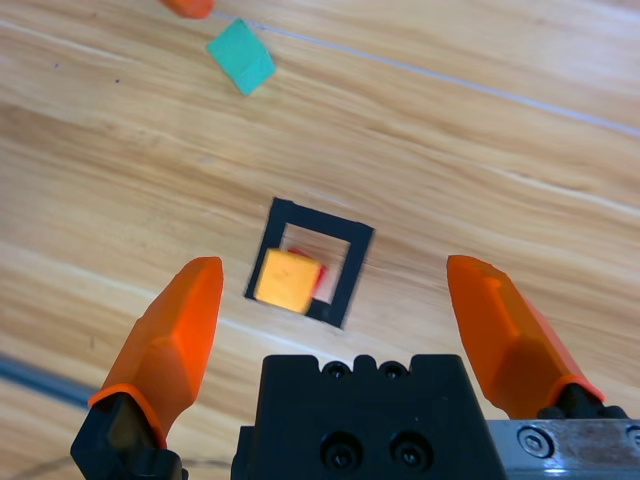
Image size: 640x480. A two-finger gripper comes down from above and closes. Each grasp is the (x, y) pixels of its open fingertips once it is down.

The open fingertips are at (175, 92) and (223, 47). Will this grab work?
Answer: No

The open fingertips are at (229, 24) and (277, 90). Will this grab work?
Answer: Yes

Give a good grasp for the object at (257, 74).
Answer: [[220, 85], [270, 42]]

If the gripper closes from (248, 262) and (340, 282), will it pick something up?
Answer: Yes

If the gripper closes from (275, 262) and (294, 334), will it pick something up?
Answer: No

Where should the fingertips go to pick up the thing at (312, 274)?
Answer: [[257, 266], [328, 289]]

